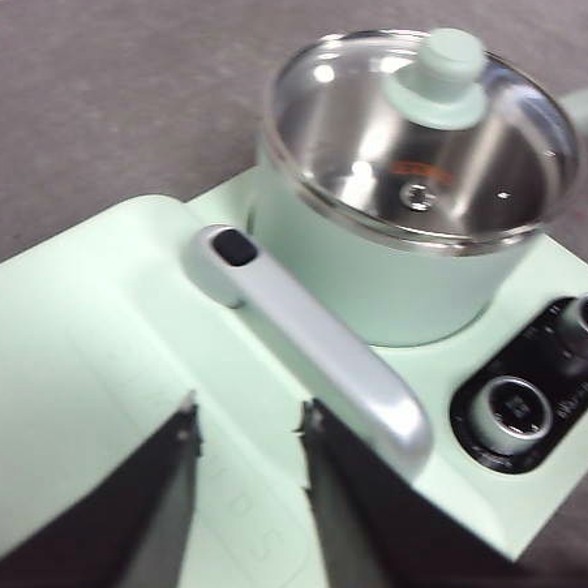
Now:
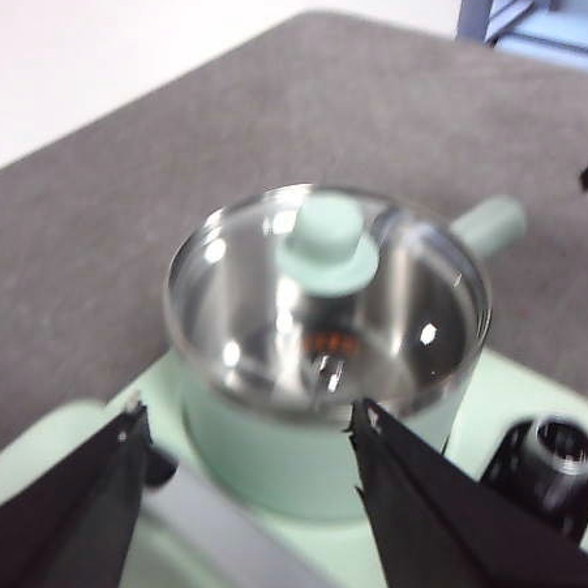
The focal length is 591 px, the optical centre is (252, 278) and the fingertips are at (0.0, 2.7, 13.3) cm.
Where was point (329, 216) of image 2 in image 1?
[454, 49]
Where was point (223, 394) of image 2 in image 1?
[311, 198]
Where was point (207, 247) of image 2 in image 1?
[318, 63]
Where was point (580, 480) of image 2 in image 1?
out of view
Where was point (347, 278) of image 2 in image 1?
[451, 116]
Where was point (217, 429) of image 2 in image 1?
[290, 238]
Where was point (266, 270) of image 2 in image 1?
[361, 105]
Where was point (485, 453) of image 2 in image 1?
[522, 318]
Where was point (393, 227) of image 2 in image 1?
[497, 88]
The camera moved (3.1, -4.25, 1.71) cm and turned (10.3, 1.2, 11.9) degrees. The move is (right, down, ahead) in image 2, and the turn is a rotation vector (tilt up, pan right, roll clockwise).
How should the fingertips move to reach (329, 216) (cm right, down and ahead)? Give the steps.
Match in image 1: (454, 49)
Lens distortion: small
Corrected for the turn = (454, 49) rotated by (-10.3, -1.2, -11.9) degrees = (392, 132)
Shift in y = 132 − 216 = -84 px
Pixels from centre = 132 − 278 = -146 px
Depth = (focal length × move down − pixels from centre × move ahead) ÷ shift = (591 × (-4.25) − (-146) × 1.71) ÷ (-84) = (-2511.75 − (-249.66)) ÷ (-84) = -2262.09 ÷ (-84) = 26.9 cm
Right of the camera = (x − centre x) × depth ÷ focal length = (329 − 252) × 26.9 ÷ 591 = 3.5 cm
Down from the camera = (y − centre y) × depth ÷ focal length = (216 − 278) × 26.9 ÷ 591 = -2.8 cm
From the fingertips = (right, down, depth) − fingertips = (3.5, -2.8, 26.9) − (0.0, 2.7, 13.3) = (3.5, -5.5, 13.6) cm
Between the fingers? no
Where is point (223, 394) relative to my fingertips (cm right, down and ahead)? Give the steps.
Match in image 1: (311, 198)
Lens distortion: small
Corrected for the turn = (311, 198) rotated by (-10.3, -1.2, -11.9) degrees = (291, 295)
Shift in y = 295 − 394 = -99 px
Pixels from centre = 295 − 278 = 17 px
Depth = (focal length × move down − pixels from centre × move ahead) ÷ shift = (591 × (-4.25) − 17 × 1.71) ÷ (-99) = (-2511.75 − 29.07) ÷ (-99) = -2540.82 ÷ (-99) = 25.7 cm
Right of the camera = (x − centre x) × depth ÷ focal length = (223 − 252) × 25.7 ÷ 591 = -1.3 cm
Down from the camera = (y − centre y) × depth ÷ focal length = (394 − 278) × 25.7 ÷ 591 = 5.0 cm
From the fingertips = (right, down, depth) − fingertips = (-1.3, 5.0, 25.7) − (0.0, 2.7, 13.3) = (-1.3, 2.3, 12.4) cm
Between the fingers? no
